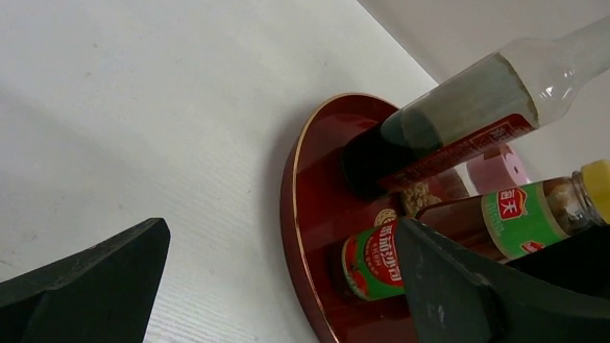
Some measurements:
lateral offset of the yellow cap from the gripper fingers, in centimetres? right by 15.9
How far must I push the gripper forward so the fingertips line up with the yellow cap, in centimetres? Leave out the unit. 3.7
